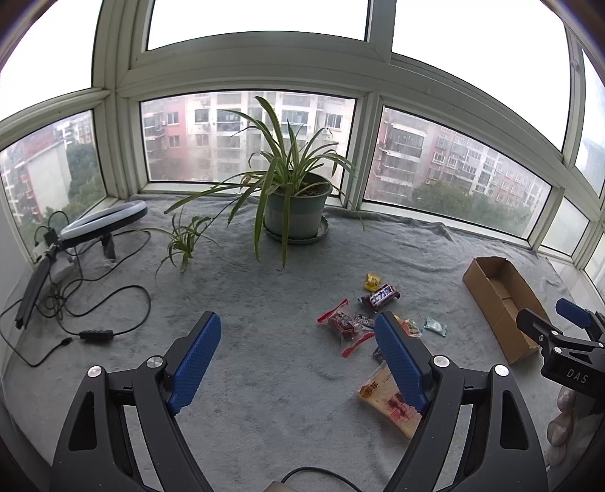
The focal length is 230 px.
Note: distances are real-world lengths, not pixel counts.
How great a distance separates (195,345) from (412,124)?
663mm

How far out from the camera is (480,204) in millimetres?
612

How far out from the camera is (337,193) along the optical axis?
651mm

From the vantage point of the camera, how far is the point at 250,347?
0.303 m

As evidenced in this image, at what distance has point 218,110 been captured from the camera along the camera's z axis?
1.709 feet

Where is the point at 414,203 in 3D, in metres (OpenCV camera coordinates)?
(0.361, -0.151, 0.648)

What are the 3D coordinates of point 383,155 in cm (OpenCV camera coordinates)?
(23.6, -26.3, 57.0)

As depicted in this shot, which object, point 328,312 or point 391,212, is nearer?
point 328,312

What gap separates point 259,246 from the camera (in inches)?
18.85

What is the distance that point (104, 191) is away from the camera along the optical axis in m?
0.549

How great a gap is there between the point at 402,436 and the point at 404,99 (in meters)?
0.640

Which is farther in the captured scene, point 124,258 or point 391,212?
point 391,212

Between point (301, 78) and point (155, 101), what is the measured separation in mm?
444

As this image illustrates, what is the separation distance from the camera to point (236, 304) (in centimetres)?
35.9

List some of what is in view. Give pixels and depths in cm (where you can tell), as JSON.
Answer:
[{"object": "bread", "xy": [390, 401], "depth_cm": 21.7}, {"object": "ring light", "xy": [104, 223]}, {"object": "potted spider plant", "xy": [299, 206], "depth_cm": 43.6}]

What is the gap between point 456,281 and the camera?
447mm

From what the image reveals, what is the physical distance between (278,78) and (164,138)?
40.0 centimetres

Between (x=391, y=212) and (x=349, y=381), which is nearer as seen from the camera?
(x=349, y=381)
